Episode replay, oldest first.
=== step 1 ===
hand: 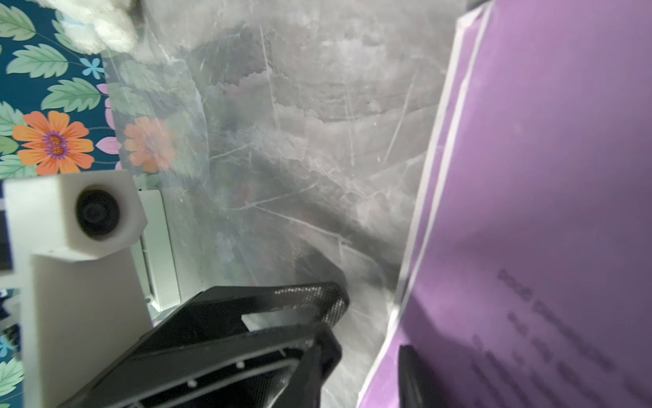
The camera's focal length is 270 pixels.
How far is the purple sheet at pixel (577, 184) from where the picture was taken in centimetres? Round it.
6 cm
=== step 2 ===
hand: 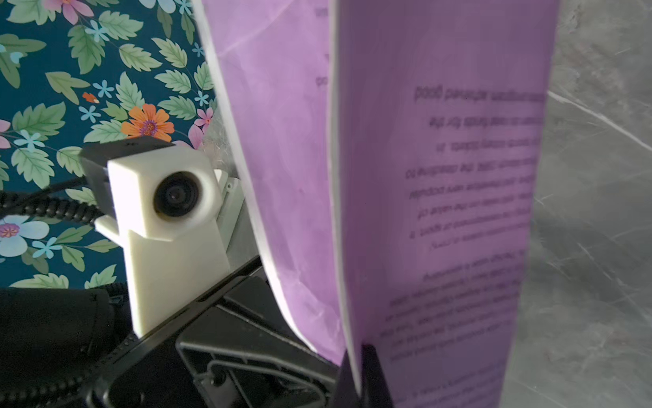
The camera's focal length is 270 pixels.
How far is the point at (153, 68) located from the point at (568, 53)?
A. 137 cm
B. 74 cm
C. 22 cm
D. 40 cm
B. 74 cm
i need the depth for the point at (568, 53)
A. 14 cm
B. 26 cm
B. 26 cm
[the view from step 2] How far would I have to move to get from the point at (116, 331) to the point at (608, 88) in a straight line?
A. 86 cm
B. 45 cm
B. 45 cm
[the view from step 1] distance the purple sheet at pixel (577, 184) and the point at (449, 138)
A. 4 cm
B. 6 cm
A. 4 cm
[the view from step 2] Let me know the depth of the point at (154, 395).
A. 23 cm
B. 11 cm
B. 11 cm
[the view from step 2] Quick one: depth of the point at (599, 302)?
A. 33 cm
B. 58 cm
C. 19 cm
C. 19 cm
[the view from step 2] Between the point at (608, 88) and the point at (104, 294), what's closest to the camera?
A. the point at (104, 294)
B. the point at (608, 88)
A. the point at (104, 294)
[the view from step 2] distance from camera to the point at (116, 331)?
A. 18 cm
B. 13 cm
A. 18 cm
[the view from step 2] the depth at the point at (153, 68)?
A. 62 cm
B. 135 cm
A. 62 cm
